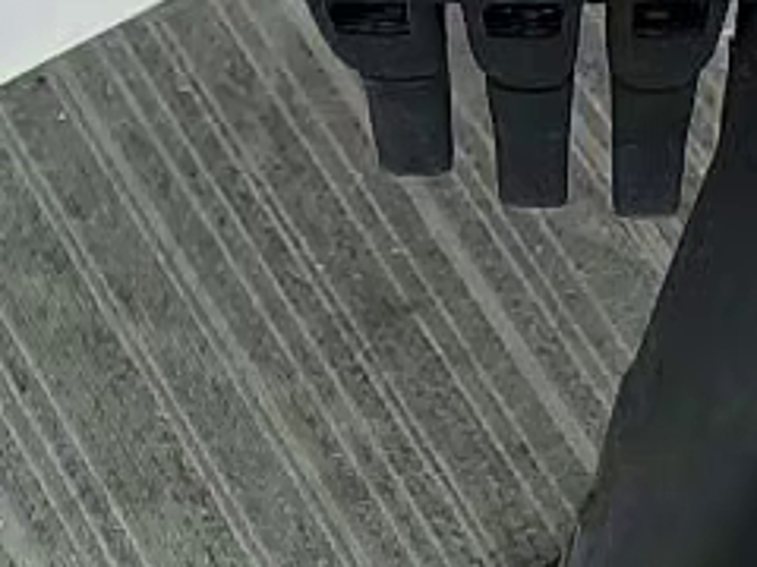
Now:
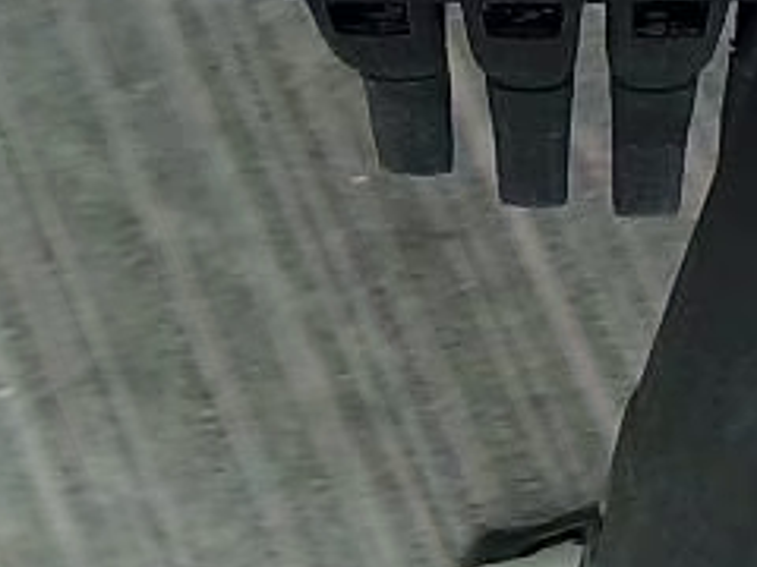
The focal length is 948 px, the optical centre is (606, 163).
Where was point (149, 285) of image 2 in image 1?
[131, 397]
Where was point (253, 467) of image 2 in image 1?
[256, 558]
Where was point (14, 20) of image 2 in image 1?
out of view
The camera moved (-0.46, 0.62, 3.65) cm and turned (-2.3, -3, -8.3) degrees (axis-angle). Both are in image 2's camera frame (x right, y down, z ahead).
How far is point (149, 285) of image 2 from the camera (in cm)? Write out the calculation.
In image 1: (131, 397)
Lens distortion: small
With the camera's turn undone = (131, 397) rotated by (2.3, 3, 8.3) degrees = (170, 287)
Disparity in x = 170 - 149 = 21 px
Pixels from centre = 170 - 606 = -436 px
Depth = (focal length · move right - pixels from centre · move ahead) / disparity = (948 · (-0.46) - (-436) · 3.65) / 21 = (-436.08 - (-1591.4)) / 21 = 1155.32 / 21 = 55.0 cm
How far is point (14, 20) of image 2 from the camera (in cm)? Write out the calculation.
In image 1: out of view, so can't triangulate
Estimated depth ≈ 56.4 cm
